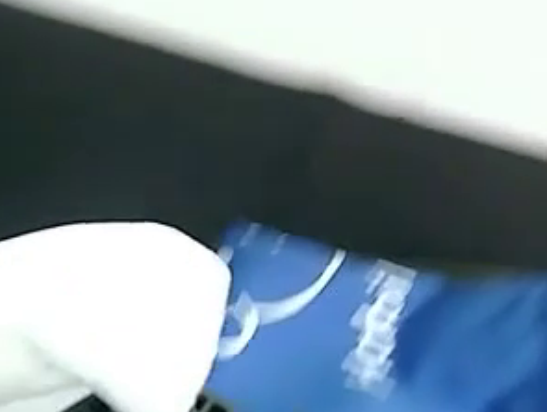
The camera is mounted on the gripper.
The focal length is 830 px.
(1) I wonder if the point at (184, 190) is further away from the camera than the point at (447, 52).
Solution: No.
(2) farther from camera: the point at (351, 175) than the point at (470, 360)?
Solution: Yes.
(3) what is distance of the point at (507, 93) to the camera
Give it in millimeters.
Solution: About 466 mm.
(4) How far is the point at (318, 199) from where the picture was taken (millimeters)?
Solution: About 412 mm.
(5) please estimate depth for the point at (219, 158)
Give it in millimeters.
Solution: About 407 mm.
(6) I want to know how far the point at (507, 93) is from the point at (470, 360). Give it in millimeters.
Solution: About 175 mm.
